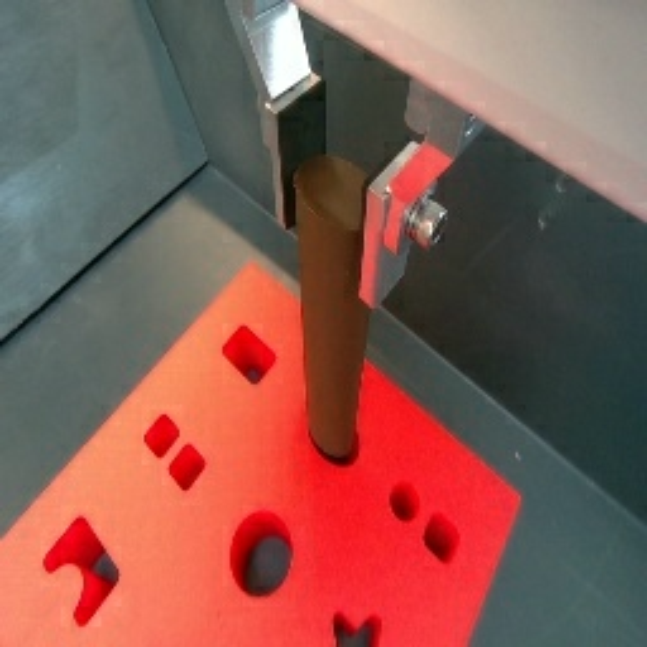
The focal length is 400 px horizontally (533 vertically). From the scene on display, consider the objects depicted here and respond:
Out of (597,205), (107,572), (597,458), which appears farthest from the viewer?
(597,458)

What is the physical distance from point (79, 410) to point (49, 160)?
0.18 meters

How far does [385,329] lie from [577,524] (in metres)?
0.18

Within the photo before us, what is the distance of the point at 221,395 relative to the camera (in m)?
0.27

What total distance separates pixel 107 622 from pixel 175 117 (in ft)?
1.17

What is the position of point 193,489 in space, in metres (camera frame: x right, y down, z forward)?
(-0.074, 0.075, 0.238)

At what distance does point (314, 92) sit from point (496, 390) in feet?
0.83

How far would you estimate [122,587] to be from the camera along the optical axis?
0.21 m

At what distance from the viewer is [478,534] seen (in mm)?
228

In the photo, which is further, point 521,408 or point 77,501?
point 521,408

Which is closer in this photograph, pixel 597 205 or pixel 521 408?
pixel 597 205

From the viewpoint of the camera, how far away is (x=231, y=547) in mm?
226

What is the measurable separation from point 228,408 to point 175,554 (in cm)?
7.2

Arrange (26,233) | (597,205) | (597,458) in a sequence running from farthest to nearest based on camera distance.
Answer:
(26,233)
(597,458)
(597,205)

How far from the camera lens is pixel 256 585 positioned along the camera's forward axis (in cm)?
25.7

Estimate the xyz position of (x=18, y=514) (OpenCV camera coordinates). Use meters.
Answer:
(-0.211, 0.102, 0.277)

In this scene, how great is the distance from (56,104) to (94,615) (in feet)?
1.10

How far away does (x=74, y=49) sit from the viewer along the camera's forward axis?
372 millimetres

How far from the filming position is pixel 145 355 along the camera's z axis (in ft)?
1.09

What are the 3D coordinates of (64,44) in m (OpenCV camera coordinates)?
(-0.237, -0.197, 0.368)

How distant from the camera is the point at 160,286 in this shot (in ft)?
1.20

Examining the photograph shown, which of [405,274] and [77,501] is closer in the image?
[77,501]

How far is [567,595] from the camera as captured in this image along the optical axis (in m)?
0.26
